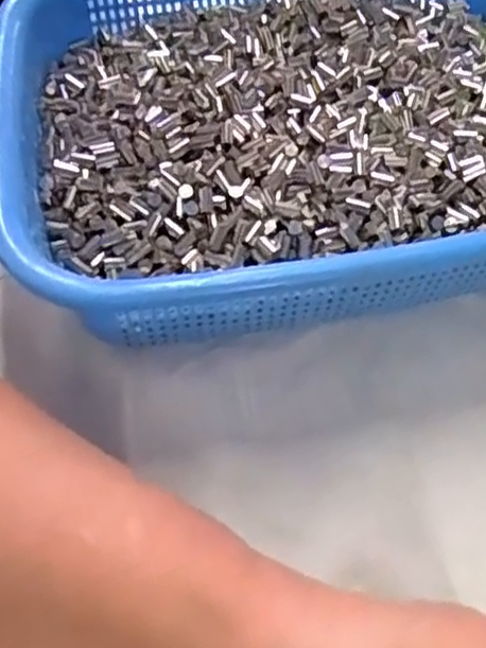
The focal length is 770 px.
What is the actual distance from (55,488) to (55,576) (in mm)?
26

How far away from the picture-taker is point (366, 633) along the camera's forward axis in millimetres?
223

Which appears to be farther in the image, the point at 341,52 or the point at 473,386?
the point at 341,52

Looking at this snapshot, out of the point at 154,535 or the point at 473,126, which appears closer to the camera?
the point at 154,535

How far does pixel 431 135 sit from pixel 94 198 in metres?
0.152

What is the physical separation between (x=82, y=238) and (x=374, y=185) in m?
0.125

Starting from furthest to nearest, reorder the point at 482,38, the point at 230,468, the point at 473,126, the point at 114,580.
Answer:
the point at 482,38, the point at 473,126, the point at 230,468, the point at 114,580

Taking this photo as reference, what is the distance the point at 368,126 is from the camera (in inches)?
13.53

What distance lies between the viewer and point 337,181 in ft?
1.066

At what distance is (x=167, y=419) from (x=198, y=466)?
0.023 m

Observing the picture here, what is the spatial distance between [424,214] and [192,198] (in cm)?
9.9

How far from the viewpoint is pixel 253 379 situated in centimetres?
33.2

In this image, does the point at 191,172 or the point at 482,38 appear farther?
the point at 482,38

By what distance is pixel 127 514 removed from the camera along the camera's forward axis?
0.250 metres

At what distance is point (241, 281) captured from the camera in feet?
0.897

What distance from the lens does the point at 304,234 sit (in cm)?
31.5

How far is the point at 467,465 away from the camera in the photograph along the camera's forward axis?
0.307 metres

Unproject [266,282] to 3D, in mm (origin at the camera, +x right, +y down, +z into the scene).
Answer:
(9, -15, 276)

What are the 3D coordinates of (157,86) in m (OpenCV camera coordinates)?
(-0.041, -0.112, 0.355)

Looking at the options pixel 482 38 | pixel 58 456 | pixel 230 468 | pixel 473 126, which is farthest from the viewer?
pixel 482 38

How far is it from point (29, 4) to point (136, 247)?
0.142m

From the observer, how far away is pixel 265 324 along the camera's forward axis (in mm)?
331

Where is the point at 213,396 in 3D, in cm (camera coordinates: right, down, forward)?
(-1.1, 2.8, 32.8)
